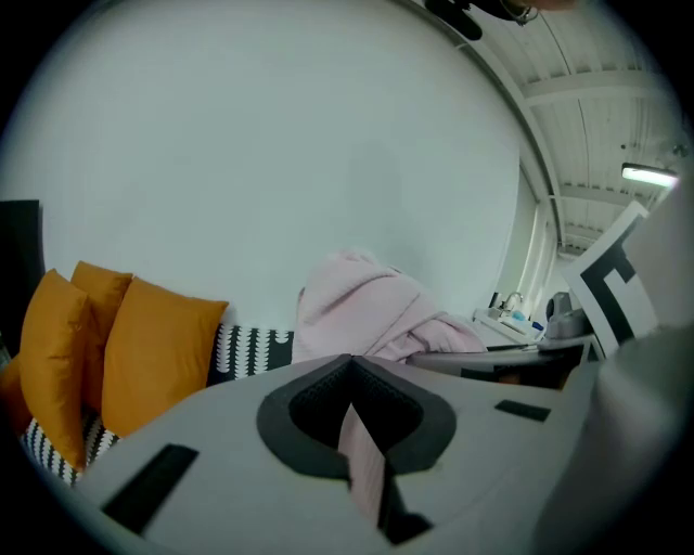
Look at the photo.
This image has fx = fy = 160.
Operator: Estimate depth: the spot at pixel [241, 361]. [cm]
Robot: 47.0
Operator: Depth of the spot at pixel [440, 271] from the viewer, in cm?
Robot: 78.1
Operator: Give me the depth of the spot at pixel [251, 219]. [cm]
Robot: 45.6
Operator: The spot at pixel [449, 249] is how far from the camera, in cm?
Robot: 76.9
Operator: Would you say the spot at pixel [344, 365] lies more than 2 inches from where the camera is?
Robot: yep
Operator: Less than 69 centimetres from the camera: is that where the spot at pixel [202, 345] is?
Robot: yep
